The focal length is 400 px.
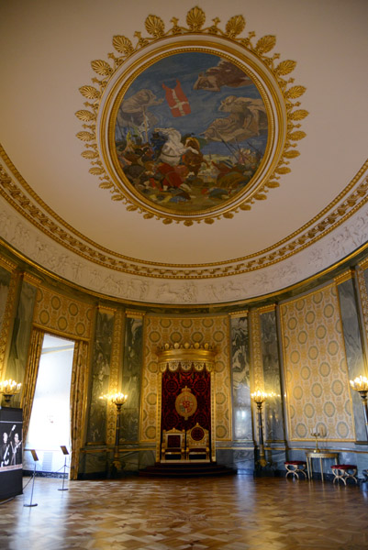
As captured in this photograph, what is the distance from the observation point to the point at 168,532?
5.45 m

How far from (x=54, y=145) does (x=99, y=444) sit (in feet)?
30.8

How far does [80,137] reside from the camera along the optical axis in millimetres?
9188

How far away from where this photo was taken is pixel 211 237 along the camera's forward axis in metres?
13.5

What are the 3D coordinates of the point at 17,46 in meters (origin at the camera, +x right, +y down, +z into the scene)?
(-2.94, -4.06, 7.01)

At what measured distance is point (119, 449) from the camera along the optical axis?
13.3 metres

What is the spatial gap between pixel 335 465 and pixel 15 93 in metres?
11.8

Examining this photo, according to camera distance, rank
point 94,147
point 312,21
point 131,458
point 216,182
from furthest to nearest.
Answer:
point 131,458
point 216,182
point 94,147
point 312,21

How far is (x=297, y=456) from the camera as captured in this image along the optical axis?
12.3 m

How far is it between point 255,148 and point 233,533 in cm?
813

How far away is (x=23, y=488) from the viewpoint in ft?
30.5

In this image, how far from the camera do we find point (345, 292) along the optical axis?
1152 cm

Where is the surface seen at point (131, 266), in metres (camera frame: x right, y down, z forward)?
(-2.00, -0.33, 15.15)

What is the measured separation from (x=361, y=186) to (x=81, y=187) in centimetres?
741

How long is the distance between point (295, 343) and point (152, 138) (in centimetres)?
815

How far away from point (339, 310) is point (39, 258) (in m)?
9.23

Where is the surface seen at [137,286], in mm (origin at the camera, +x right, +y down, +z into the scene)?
(-1845, 452, 15594)

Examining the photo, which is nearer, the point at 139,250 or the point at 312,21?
the point at 312,21

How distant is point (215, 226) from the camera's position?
510 inches

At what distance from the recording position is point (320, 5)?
6504 mm

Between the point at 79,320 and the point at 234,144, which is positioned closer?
the point at 234,144

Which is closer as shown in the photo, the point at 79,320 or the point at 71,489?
the point at 71,489

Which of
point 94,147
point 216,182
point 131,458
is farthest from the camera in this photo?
point 131,458
